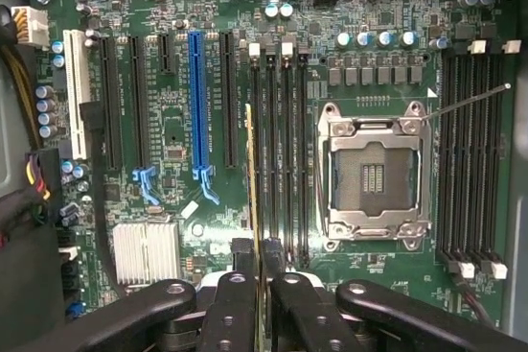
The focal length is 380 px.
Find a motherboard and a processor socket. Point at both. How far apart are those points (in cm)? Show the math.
Motherboard: at (270, 94), depth ≈ 25.4 cm
Processor socket: at (375, 159), depth ≈ 25.3 cm
Offset in the image plane ≈ 8.3 cm
Depth offset = 25.4 − 25.3 = 0.1 cm
Straight-line distance = √(offset in the image plane² + depth offset²) = √(8.3² + 0.1²) = 8.3 cm
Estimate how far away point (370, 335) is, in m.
0.095
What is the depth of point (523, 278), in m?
0.244
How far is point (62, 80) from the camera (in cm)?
26.0
